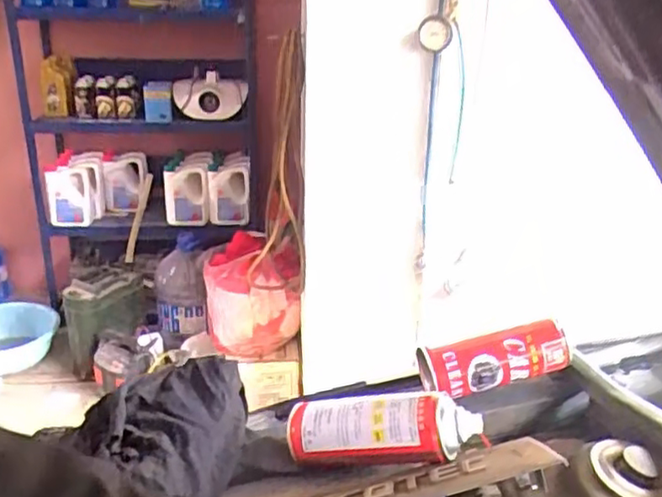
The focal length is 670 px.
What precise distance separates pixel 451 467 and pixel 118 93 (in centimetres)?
176.1

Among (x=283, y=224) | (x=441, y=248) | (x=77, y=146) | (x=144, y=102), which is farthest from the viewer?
(x=77, y=146)

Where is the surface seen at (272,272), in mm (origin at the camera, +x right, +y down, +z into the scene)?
(-179, 73, 2017)

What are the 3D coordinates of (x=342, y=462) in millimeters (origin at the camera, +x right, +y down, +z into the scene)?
(11, 209, 652)

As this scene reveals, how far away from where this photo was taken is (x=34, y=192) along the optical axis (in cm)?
232.6

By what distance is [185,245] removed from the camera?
7.331ft

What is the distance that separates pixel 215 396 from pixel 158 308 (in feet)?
5.199

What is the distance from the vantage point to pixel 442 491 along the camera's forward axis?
58.3 centimetres

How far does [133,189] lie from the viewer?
2.308 meters

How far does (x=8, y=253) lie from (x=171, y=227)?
0.792 meters

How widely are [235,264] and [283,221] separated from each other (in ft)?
0.858

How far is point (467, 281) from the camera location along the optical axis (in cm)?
170.5

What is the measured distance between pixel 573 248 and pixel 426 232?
1.685 feet

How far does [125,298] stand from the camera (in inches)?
85.85

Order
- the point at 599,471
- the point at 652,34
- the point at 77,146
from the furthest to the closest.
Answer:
1. the point at 77,146
2. the point at 599,471
3. the point at 652,34

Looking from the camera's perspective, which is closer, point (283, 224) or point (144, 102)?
point (283, 224)

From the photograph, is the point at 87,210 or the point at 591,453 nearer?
the point at 591,453

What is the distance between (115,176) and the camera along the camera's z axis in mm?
2292

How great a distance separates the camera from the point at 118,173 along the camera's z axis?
7.515ft

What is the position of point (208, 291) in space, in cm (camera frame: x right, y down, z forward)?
(-36.7, 12.7, 198.3)

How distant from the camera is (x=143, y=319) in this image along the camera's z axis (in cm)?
227.0

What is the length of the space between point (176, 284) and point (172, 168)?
0.425 meters

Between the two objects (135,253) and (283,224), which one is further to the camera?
(135,253)
